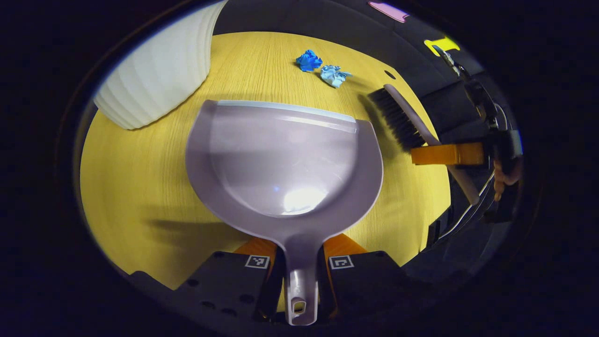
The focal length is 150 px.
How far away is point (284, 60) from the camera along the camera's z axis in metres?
0.21

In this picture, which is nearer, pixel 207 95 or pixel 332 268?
pixel 332 268

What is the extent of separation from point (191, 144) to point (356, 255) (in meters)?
0.17

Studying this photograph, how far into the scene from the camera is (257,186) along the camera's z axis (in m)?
0.14

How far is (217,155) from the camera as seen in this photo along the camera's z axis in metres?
0.14

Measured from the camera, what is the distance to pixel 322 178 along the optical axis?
160mm

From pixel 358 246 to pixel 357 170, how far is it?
0.10 metres

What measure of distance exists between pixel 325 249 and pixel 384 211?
0.16m

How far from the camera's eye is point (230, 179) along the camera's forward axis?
5.43 inches

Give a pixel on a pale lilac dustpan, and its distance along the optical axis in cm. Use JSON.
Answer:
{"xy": [285, 159], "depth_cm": 15.7}

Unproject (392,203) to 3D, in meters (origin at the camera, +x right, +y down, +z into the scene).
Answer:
(0.153, 0.060, 0.206)

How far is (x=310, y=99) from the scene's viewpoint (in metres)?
0.20

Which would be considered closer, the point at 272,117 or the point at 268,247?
the point at 268,247

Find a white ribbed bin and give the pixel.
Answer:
[154, 70]

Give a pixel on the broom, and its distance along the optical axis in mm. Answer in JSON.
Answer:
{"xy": [402, 119], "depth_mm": 210}

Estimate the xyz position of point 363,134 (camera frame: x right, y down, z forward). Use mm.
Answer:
(82, -54, 172)

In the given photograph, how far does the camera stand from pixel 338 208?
0.14 m

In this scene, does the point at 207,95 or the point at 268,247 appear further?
the point at 207,95

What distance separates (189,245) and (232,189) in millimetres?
95

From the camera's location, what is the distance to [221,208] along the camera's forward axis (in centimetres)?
10.9
